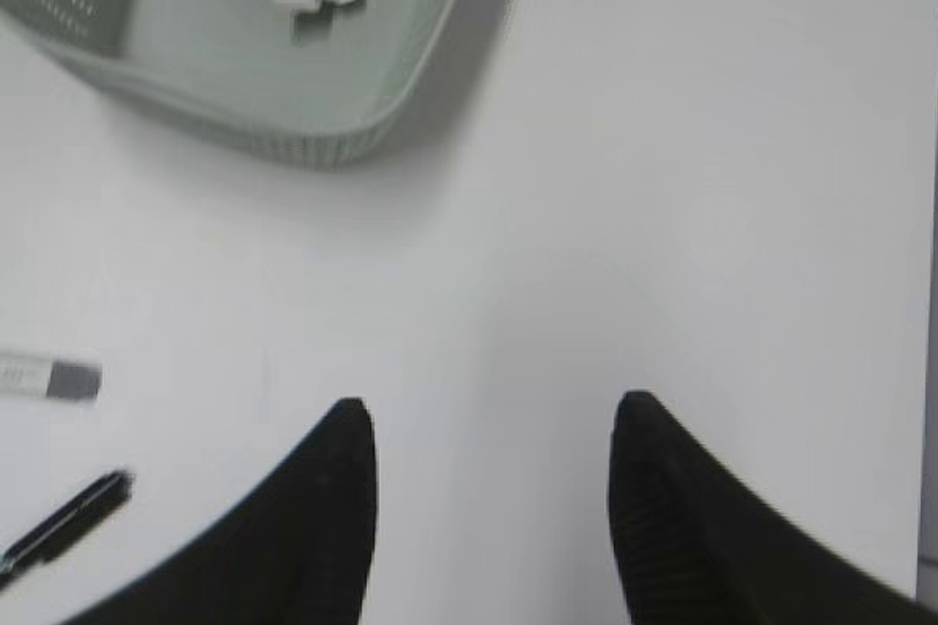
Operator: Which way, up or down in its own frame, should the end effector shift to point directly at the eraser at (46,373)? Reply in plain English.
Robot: Move down.
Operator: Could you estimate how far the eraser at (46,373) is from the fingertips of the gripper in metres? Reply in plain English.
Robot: 0.250 metres.
